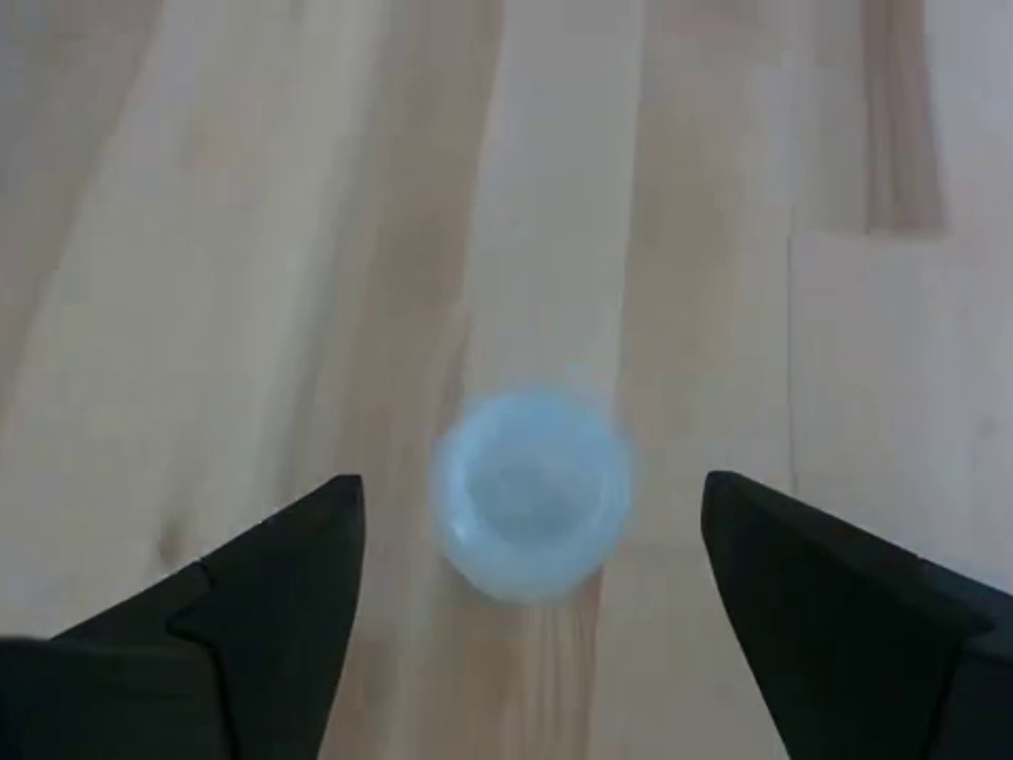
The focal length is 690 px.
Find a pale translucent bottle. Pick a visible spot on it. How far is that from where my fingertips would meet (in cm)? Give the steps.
Where the fingertips would meet: pixel (534, 506), depth ~ 11.0 cm
Pale translucent bottle: pixel (526, 492), depth ~ 16.5 cm
Forward = object depth - fingertip depth = 16.5 - 11.0 = 5.5 cm
Right of the fingertips ~ 0.3 cm
Down from the fingertips ~ 0.6 cm
Distance = sqrt(forward**2 + right**2 + down**2) = sqrt(5.5**2 + 0.3**2 + 0.6**2) = 5.5 cm
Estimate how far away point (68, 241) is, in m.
0.19
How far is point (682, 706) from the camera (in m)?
0.15
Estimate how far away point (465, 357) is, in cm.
17.8
